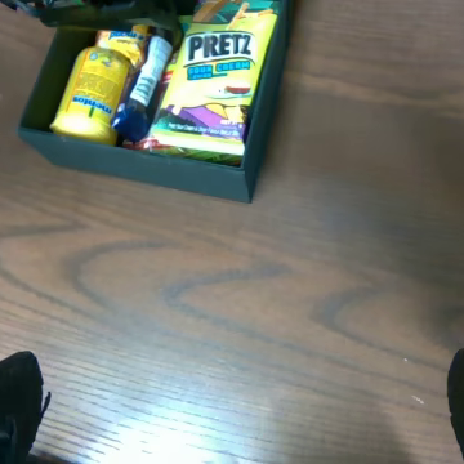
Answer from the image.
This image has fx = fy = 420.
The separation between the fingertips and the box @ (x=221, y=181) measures 26.8 cm.
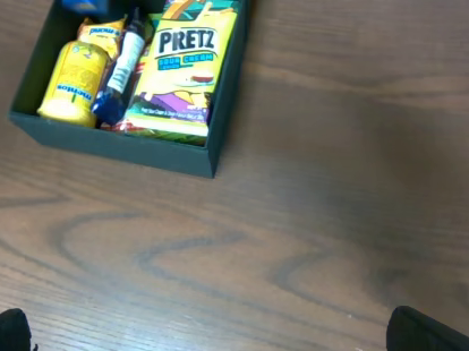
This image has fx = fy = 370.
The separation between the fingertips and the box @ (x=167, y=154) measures 27.5 cm.
